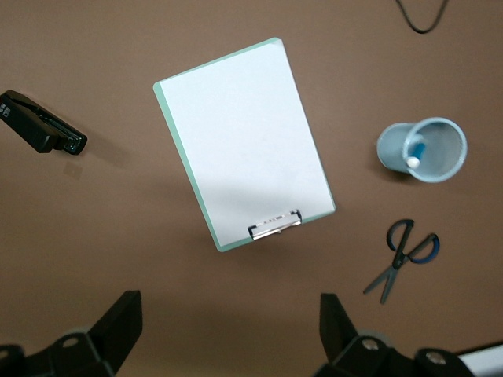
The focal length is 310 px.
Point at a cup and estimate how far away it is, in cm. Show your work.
Pixel: (437, 137)
Edge pixels: (418, 122), (427, 182)
Apparent size = √((427 − 418)² + (182 − 122)²) = 61 px
Physical size ≈ 8.7 cm
Distance = focal length × physical size / apparent size = 310 × 8.7 / 61 = 44.2 cm
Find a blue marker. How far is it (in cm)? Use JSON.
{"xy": [413, 161], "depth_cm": 40.8}
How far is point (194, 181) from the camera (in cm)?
52.4
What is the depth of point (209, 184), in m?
0.525
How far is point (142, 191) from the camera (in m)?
0.528
